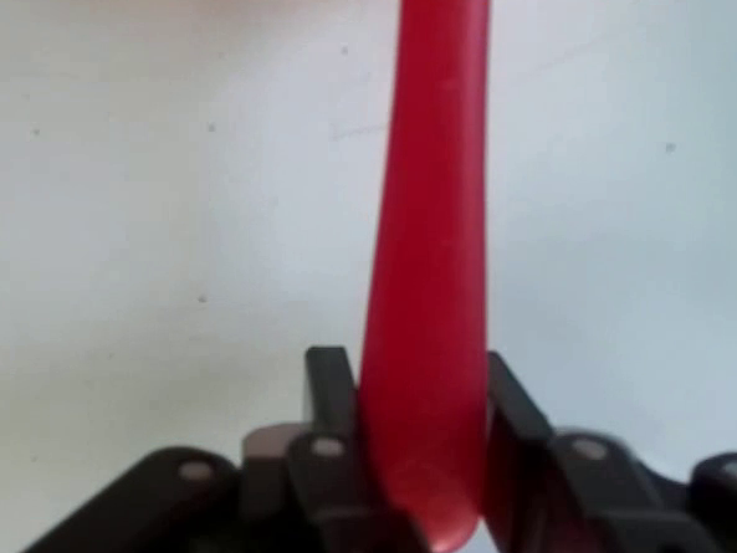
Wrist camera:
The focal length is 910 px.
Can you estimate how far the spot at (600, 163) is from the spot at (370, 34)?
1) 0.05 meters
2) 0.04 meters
1

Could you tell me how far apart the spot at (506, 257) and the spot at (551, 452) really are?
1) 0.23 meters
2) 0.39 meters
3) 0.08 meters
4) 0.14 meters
3

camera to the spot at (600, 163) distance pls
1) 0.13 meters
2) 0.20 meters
2

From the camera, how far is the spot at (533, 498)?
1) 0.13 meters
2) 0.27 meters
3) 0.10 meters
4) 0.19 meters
1

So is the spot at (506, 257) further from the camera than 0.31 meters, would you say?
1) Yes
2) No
2

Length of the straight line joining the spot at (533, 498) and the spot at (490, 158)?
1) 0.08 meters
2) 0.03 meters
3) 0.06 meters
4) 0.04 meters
1

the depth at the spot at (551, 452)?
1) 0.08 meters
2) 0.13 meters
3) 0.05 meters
2

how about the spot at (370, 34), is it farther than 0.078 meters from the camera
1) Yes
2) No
1

